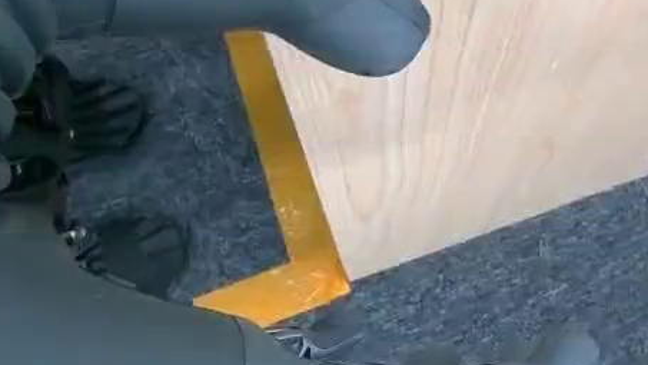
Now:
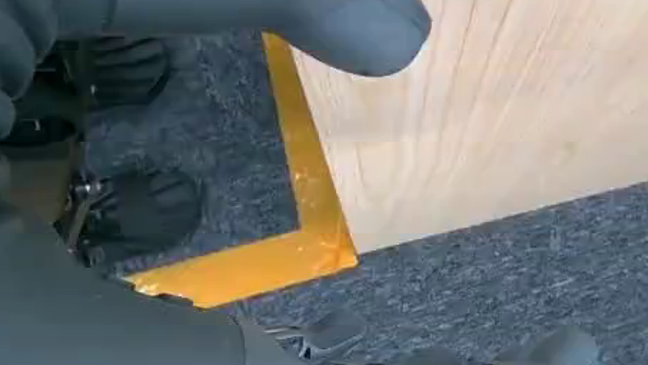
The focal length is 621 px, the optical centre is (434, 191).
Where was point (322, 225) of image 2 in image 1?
[312, 255]
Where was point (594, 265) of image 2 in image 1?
[585, 270]
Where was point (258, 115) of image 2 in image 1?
[238, 153]
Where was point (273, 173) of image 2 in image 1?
[258, 209]
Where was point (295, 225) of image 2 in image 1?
[284, 258]
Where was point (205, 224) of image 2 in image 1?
[193, 266]
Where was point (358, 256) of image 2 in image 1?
[350, 284]
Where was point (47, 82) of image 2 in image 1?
[28, 124]
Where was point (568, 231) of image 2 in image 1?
[556, 238]
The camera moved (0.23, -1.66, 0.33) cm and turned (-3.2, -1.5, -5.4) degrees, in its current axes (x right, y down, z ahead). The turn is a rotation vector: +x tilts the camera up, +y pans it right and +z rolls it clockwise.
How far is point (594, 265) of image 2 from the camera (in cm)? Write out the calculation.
Match in image 1: (585, 270)
Lens distortion: small
Without the rotation = (585, 270) rotated by (3.2, 1.5, 5.4) degrees = (595, 250)
Disparity in y = 250 - 265 = -15 px
Pixels from centre = 250 - 191 = 59 px
Depth = (focal length * move down - pixels from centre * move ahead) / disparity = (621 * (-1.66) - 59 * 0.33) / (-15) = (-1030.86 - 19.47) / (-15) = -1050.33 / (-15) = 70.0 cm
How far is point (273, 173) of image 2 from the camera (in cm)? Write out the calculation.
Match in image 1: (258, 209)
Lens distortion: small
Without the rotation = (258, 209) rotated by (3.2, 1.5, 5.4) degrees = (276, 159)
Disparity in y = 159 - 173 = -14 px
Pixels from centre = 159 - 191 = -32 px
Depth = (focal length * move down - pixels from centre * move ahead) / disparity = (621 * (-1.66) - (-32) * 0.33) / (-14) = (-1030.86 - (-10.56)) / (-14) = -1020.3 / (-14) = 72.9 cm
